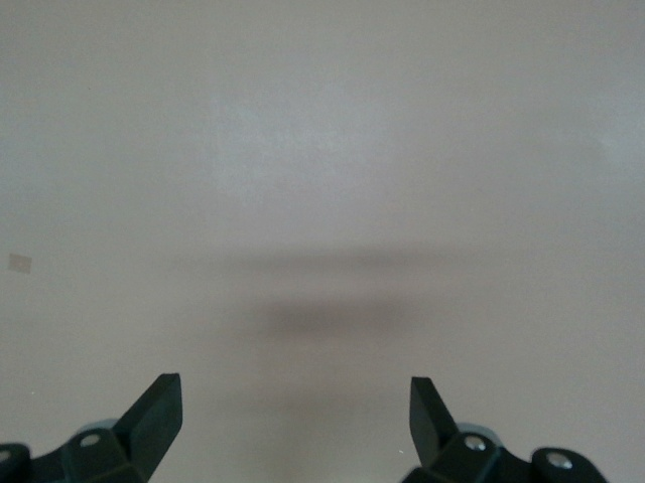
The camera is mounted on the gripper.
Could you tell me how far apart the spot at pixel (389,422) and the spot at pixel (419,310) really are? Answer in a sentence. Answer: The real-world distance between the spot at pixel (389,422) and the spot at pixel (419,310) is approximately 18.1 cm.
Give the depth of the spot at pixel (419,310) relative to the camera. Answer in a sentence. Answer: The camera sees the spot at pixel (419,310) at a depth of 57.1 cm.
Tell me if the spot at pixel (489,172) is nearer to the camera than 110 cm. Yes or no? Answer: yes
